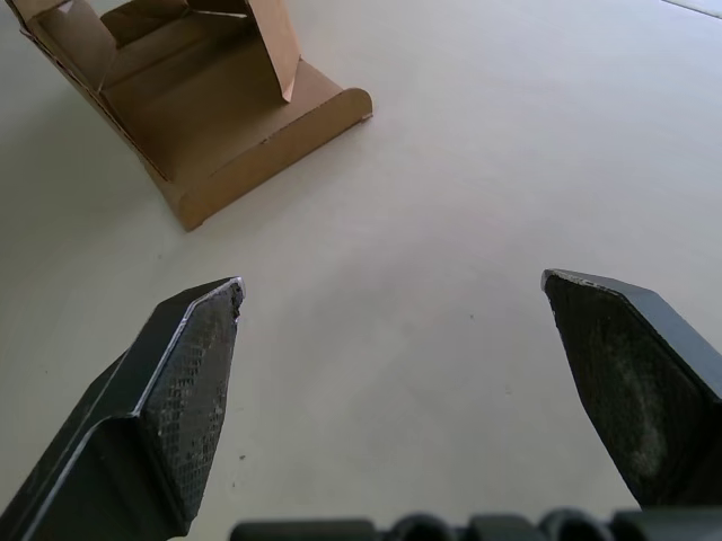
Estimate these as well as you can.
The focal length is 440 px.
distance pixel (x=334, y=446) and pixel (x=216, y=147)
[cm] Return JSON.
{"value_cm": 15.4}
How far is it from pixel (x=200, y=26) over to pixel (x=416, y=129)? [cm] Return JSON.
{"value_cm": 17.9}
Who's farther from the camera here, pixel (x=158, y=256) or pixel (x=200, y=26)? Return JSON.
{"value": "pixel (x=200, y=26)"}
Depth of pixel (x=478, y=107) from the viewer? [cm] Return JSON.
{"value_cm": 20.3}
